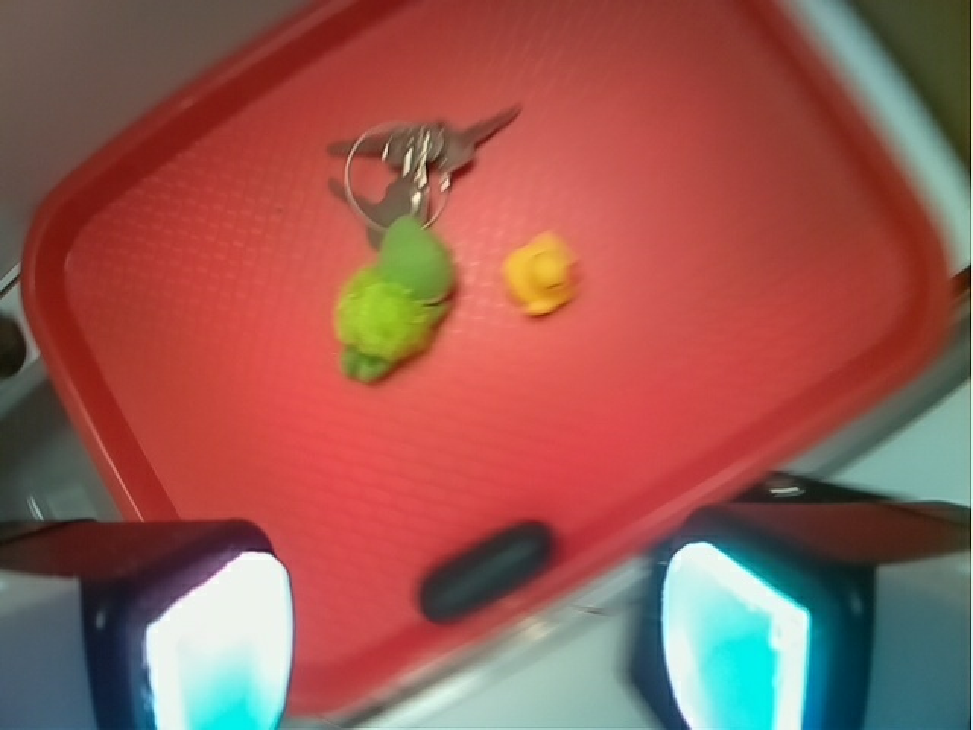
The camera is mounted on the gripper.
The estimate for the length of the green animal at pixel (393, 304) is 3 inches.
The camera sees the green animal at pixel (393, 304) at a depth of 8 inches.
